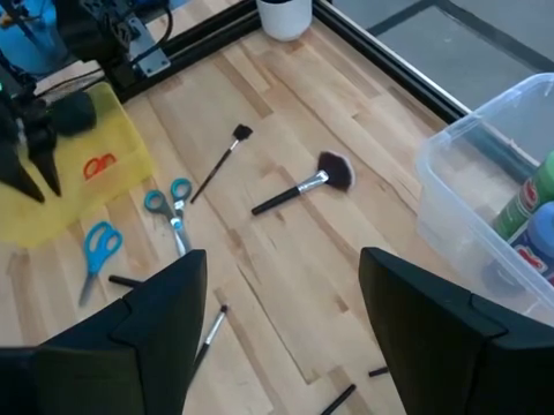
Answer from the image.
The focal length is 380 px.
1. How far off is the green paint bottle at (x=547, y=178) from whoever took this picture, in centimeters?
35.3cm
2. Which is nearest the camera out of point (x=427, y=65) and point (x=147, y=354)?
point (x=147, y=354)
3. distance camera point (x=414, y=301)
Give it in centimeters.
8.4cm
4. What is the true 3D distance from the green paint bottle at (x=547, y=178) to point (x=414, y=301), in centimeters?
34.7cm
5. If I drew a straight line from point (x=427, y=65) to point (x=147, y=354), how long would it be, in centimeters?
196.1cm
